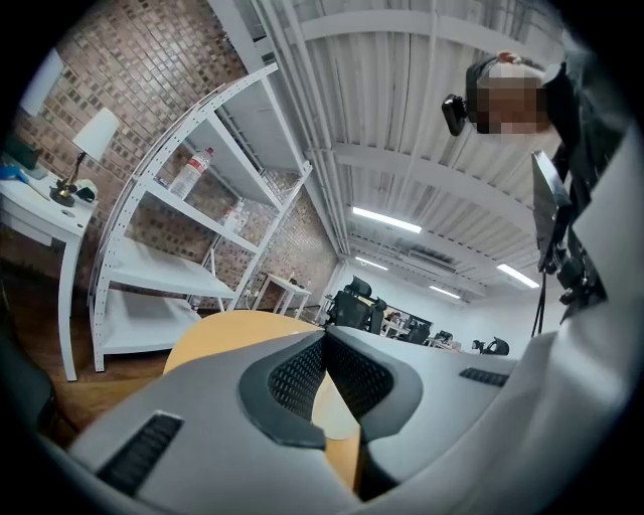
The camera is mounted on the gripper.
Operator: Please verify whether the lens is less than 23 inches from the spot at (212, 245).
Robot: No
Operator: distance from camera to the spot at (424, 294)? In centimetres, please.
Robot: That's 420.3 centimetres.
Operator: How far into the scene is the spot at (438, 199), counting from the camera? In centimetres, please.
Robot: It's about 201.6 centimetres away.
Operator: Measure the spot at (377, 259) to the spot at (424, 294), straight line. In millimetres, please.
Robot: They're about 1874 millimetres apart.
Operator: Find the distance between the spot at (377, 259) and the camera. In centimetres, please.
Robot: About 462.5 centimetres.
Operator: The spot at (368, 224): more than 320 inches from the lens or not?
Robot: No
